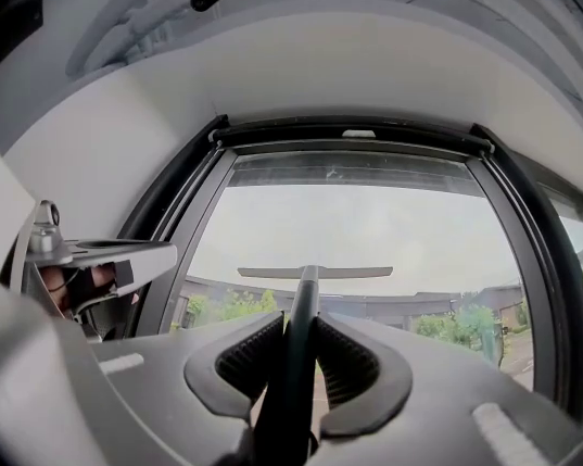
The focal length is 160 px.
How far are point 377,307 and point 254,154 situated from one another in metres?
0.54

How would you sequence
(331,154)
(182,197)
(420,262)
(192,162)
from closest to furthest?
(420,262), (182,197), (192,162), (331,154)

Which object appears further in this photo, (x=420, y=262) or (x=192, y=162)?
(x=192, y=162)

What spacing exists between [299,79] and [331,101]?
11.2 cm

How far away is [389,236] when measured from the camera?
0.31 meters

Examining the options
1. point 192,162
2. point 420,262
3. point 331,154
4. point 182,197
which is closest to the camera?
point 420,262

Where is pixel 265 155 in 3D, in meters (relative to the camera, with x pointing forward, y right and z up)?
(0.495, -0.086, 0.245)

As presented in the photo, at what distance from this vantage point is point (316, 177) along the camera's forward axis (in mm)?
419

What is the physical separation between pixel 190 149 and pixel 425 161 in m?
0.66

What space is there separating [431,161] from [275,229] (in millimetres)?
505

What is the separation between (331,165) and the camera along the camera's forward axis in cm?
42.9

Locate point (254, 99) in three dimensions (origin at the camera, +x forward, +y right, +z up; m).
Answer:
(0.423, -0.121, 0.411)

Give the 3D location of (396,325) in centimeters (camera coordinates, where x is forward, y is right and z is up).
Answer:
(23.6, 18.5, -16.7)

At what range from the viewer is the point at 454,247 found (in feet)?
0.86

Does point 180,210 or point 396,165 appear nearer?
point 180,210

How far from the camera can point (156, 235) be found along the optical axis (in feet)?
0.87

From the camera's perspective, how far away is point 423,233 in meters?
0.29

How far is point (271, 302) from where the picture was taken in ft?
0.95

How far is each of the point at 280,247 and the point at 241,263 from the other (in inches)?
3.63

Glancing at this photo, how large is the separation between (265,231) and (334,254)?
163 millimetres

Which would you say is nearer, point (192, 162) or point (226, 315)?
point (226, 315)

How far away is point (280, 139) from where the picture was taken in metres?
0.39

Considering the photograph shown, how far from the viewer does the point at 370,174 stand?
0.39 m
